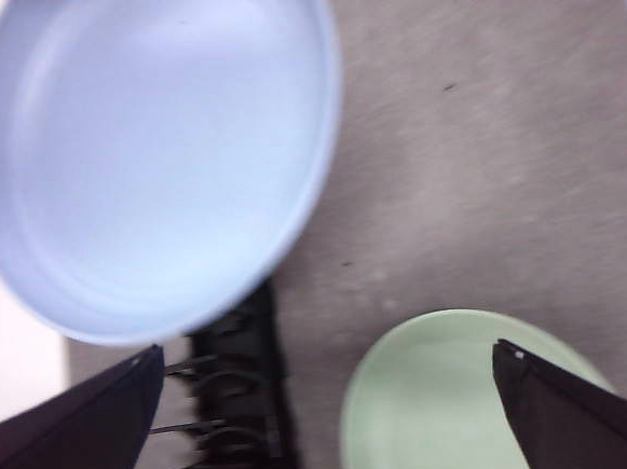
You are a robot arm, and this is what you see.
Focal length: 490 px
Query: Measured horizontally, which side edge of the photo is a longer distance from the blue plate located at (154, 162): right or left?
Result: Right
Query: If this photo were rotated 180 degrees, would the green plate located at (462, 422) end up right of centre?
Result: No
